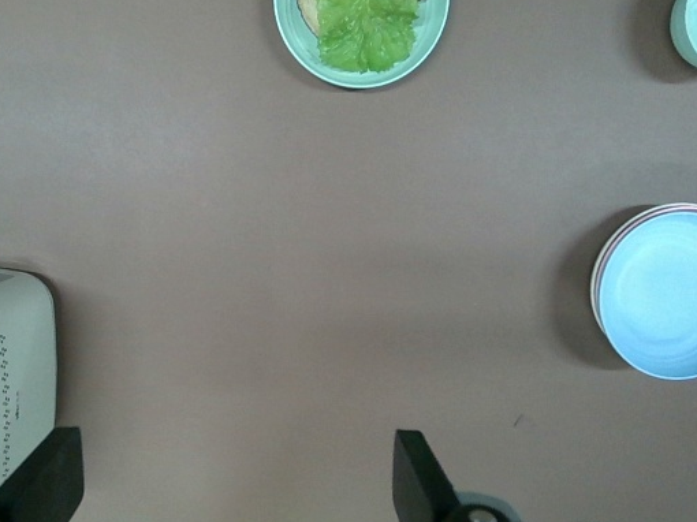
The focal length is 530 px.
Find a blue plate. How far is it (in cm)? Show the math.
Position in the image: (656, 294)
Edge pixels: (646, 211), (646, 375)
Apparent size = 375 − 211 = 164 px
Actual size ≈ 19.8 cm
Distance from the camera = focal length × actual size ÷ apparent size = 530 × 19.8 ÷ 164 = 64.0 cm
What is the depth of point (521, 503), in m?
0.70
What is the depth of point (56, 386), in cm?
67.6
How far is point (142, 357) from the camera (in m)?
0.67
